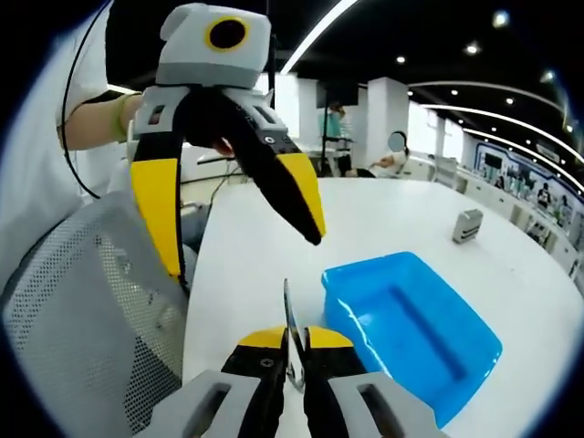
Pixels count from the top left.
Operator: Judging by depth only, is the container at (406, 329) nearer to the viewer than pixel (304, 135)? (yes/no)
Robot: Yes
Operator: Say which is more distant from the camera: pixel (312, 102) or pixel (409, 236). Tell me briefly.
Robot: Pixel (312, 102), by depth.
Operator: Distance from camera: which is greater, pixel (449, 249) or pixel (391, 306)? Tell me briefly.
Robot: Farther: pixel (449, 249)
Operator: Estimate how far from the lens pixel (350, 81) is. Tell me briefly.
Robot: I'd say 133.3 centimeters.
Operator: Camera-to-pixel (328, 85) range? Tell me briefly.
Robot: That's 143.5 centimeters.
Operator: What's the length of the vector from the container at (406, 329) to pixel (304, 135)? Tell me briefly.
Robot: Close to 458.8 centimeters.
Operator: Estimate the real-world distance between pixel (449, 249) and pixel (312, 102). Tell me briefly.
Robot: The distance is about 462.8 centimeters.
